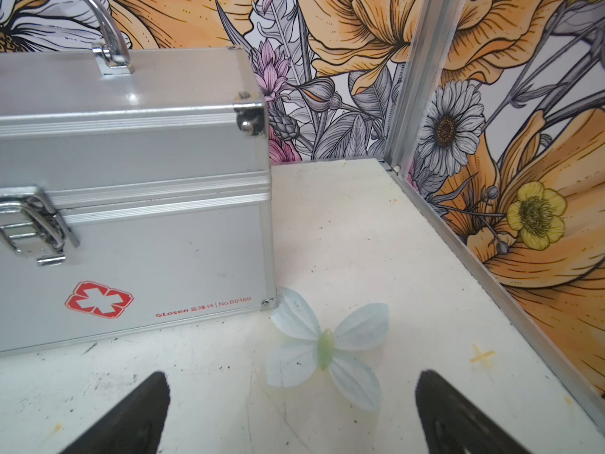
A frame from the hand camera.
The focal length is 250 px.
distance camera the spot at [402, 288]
approx. 250 mm

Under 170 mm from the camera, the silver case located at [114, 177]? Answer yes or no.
yes

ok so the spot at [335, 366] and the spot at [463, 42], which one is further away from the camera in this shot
the spot at [463, 42]

